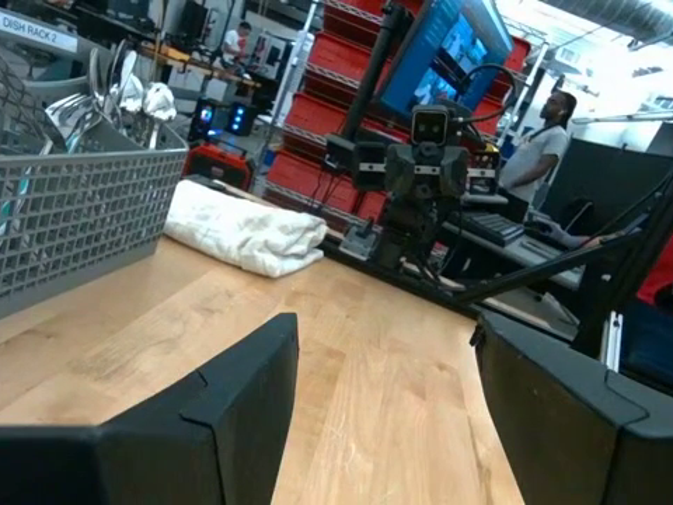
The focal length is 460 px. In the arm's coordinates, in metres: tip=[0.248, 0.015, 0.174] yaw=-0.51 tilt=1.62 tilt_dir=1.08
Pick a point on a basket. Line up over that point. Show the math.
Basket: at (24, 222)
Spot straight below the gripper: below the image
Offset right in the image: about -0.217 m
Offset up in the image: about 0.209 m
Image right, in the arm's axes = (cos(yaw), sin(yaw)) = (cos(-0.51), sin(-0.51)) = (0.873, -0.488)
Image up, in the arm's axes = (-sin(yaw), cos(yaw)) = (0.488, 0.873)
Move = offset right * image right + offset up * image up = -0.217 * (0.873, -0.488) + 0.209 * (0.488, 0.873) = (-0.087, 0.288) m
Target = tip + move = (0.248, 0.015) + (-0.087, 0.288) = (0.161, 0.303) m
Length of the move = sqrt((-0.087)^2 + 0.288^2) = 0.301 m
Already lined up (within 0.02 m)? 0.301 >= 0.02, so no
